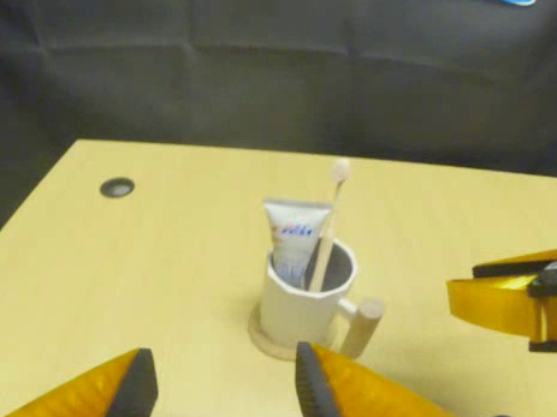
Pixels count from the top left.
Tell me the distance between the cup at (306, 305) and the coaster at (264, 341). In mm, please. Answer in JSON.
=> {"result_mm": 91}
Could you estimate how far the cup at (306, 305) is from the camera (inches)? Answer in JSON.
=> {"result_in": 11.7}
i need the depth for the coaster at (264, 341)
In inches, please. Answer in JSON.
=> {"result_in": 14.0}
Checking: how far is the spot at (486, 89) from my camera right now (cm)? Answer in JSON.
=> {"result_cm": 71.3}
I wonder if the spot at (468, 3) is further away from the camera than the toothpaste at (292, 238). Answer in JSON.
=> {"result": true}
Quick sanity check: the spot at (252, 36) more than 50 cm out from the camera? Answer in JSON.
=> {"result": true}
